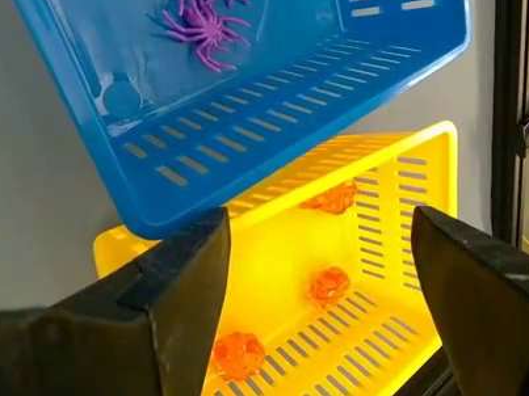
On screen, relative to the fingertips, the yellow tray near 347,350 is lower.
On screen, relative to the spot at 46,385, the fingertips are higher.
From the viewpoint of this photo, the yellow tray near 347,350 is 203 mm away.
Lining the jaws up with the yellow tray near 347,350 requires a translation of 21 mm right and 101 mm down.
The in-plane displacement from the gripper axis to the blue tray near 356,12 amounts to 24 mm right and 51 mm up.
